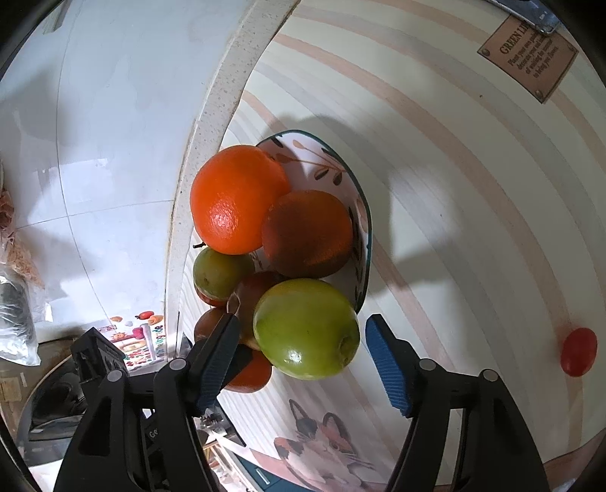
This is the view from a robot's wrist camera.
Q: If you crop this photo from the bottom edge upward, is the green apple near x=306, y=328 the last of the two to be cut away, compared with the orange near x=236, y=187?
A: No.
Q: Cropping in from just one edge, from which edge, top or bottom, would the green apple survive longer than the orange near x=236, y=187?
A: Top.
